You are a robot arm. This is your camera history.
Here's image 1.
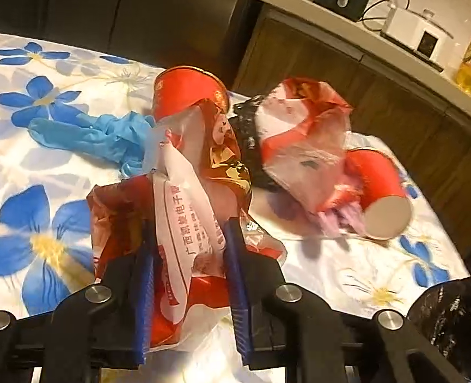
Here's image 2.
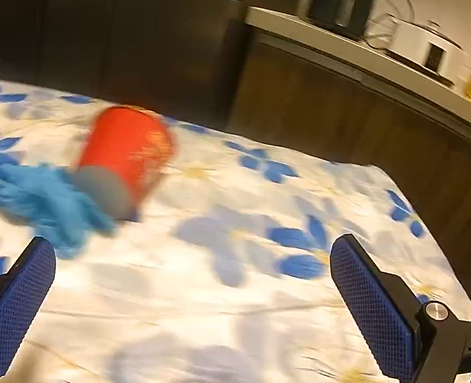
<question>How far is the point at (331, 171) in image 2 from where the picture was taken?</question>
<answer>486 millimeters</answer>
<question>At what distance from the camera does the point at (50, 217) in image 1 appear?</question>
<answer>189 millimeters</answer>
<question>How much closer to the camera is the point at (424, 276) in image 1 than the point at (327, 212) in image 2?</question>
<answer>58 millimeters</answer>
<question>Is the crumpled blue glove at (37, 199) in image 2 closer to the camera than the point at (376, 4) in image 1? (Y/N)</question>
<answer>Y</answer>
